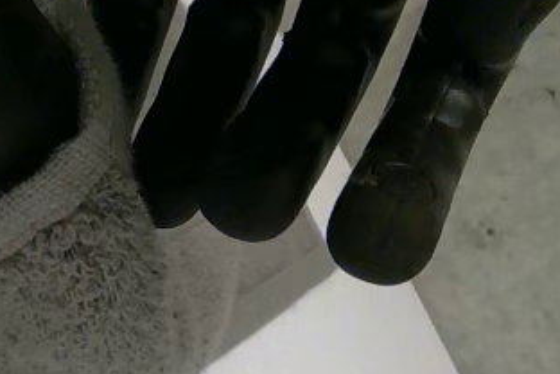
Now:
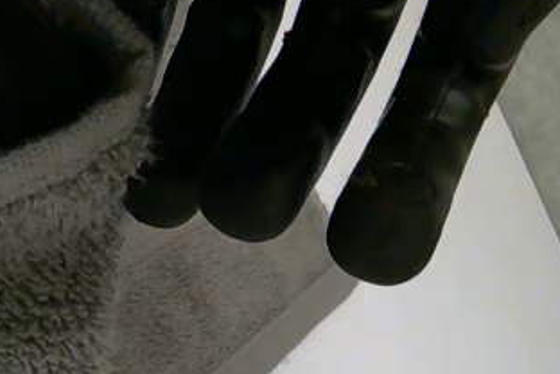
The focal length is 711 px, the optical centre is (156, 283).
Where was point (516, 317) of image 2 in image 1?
out of view
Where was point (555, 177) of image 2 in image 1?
out of view
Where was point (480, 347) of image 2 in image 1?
out of view
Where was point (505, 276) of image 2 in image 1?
out of view
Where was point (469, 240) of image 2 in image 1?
out of view
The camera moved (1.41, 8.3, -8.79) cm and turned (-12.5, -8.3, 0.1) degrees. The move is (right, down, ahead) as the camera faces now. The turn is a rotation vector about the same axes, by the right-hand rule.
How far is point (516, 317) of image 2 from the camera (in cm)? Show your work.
Match in image 1: out of view, so can't triangulate
Depth by eye ~ 51.9 cm
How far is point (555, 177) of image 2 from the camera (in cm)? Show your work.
Match in image 1: out of view, so can't triangulate
Depth by eye ~ 64.4 cm
